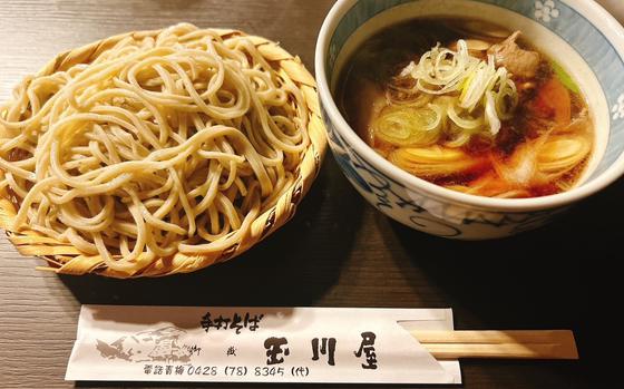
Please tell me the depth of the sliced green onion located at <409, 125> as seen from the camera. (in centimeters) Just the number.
34.7
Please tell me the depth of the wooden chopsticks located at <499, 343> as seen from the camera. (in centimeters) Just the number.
34.7
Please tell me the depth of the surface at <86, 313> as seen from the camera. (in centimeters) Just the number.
35.6
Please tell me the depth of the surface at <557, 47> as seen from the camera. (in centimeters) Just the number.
35.9
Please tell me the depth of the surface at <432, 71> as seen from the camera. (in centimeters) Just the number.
35.5
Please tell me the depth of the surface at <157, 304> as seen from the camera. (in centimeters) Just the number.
35.9
